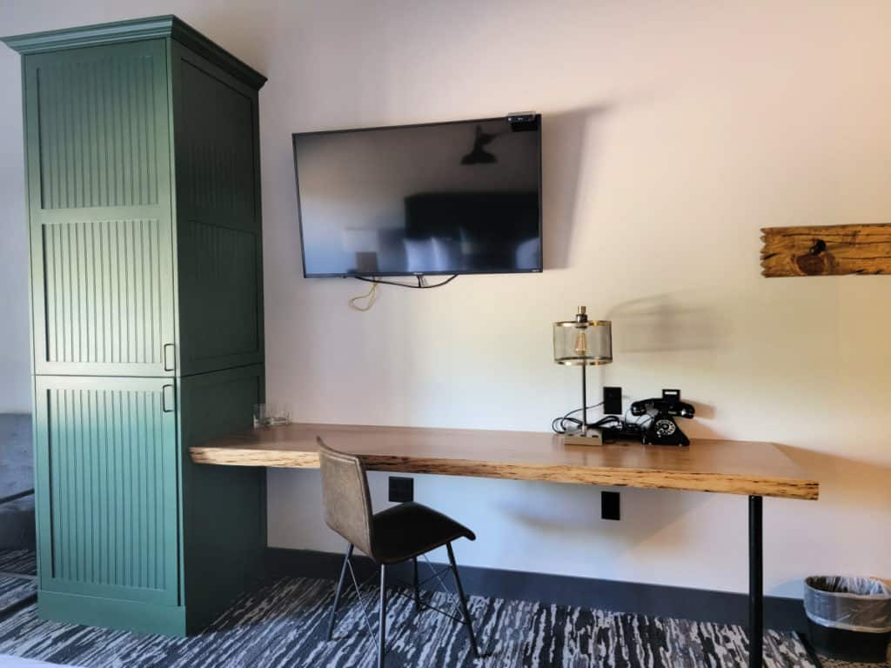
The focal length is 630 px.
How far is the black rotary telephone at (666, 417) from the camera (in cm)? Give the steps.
Edges: (629, 410), (695, 410)
Real size across the line of sight ≈ 25.7 cm
Size in the image = 695 - 629 = 66 px
Depth = focal length × real size / size in the image = 630 × 25.7 / 66 = 245.3 cm
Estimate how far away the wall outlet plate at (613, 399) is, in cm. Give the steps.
Edges: (612, 386), (612, 415)
Real size across the line of sight ≈ 11.8 cm
Size in the image = 415 - 386 = 29 px
Depth = focal length × real size / size in the image = 630 × 11.8 / 29 = 256.3 cm
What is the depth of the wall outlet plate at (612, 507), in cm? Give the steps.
Edges: (610, 491), (610, 520)
Real size across the line of sight ≈ 12.1 cm
Size in the image = 520 - 491 = 29 px
Depth = focal length × real size / size in the image = 630 × 12.1 / 29 = 262.9 cm
